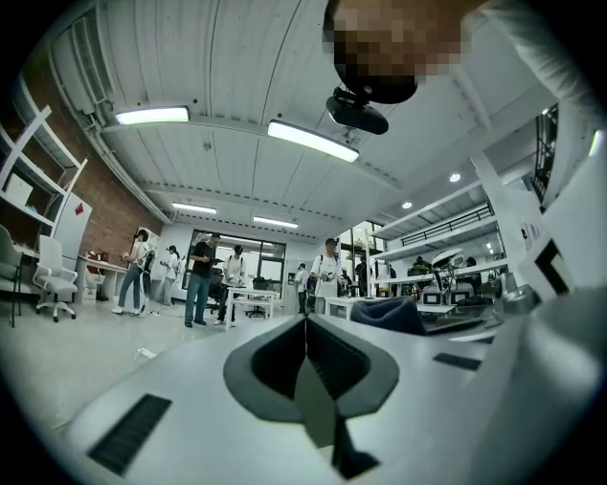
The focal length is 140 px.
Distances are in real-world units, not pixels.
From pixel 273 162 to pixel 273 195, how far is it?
1024mm

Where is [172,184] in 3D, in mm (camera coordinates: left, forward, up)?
(3206, 2684, 1443)

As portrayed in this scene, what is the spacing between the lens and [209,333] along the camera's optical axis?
1.901 metres

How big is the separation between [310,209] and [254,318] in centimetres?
322.8

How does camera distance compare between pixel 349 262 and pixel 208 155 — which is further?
pixel 349 262

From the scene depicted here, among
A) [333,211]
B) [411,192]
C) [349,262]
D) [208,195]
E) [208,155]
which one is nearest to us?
[208,155]

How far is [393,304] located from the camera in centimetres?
12.7

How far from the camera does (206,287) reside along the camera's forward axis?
95.42 inches

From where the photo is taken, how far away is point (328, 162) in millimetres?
2255

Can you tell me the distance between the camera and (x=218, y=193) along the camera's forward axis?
3151 mm

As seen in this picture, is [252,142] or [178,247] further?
[178,247]

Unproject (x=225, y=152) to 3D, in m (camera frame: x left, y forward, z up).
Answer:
(1.329, 2.058, 1.541)

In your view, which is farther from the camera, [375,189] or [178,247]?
[178,247]

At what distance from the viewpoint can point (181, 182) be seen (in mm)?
2665

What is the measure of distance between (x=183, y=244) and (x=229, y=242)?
1.618 metres

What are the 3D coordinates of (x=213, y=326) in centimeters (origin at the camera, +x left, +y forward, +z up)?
(171.3, 227.5, -161.8)

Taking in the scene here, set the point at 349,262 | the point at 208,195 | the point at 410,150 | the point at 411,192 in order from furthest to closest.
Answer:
the point at 349,262 > the point at 208,195 > the point at 411,192 > the point at 410,150

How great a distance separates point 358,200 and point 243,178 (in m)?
2.616

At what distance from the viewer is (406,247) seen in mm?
1756

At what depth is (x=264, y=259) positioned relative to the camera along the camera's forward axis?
499.0 centimetres

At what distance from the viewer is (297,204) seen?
359.5 cm

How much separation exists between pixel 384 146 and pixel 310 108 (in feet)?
4.048

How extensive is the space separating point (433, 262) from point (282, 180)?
283.9 cm
